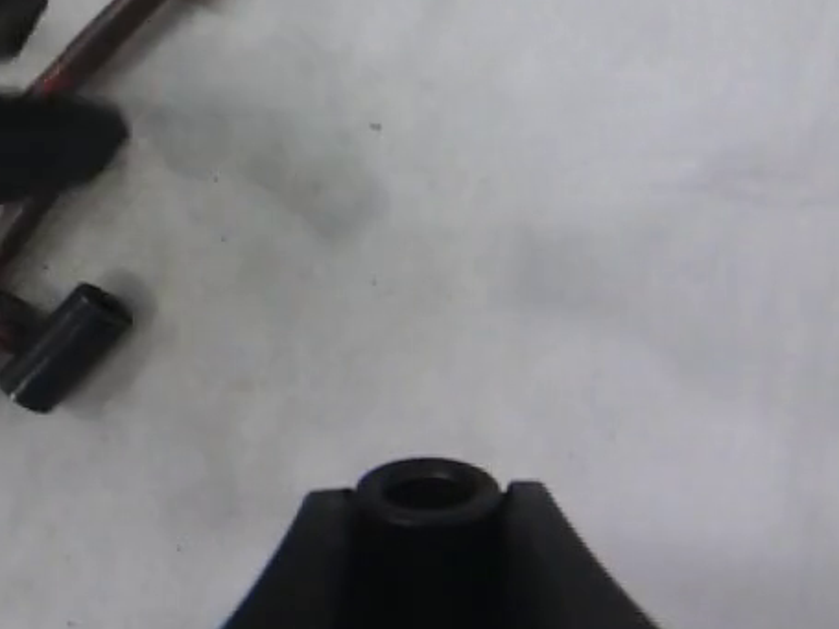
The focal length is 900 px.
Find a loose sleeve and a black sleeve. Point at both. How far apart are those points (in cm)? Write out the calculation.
Loose sleeve: at (65, 345), depth ≈ 24.3 cm
Black sleeve: at (430, 613), depth ≈ 10.7 cm
Offset across the image ≈ 9.9 cm
Depth offset = 24.3 − 10.7 = 13.6 cm
Distance = √(offset across the image² + depth offset²) = √(9.9² + 13.6²) = 16.8 cm
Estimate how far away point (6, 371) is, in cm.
24.5
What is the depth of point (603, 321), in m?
0.237
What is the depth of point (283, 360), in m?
0.248
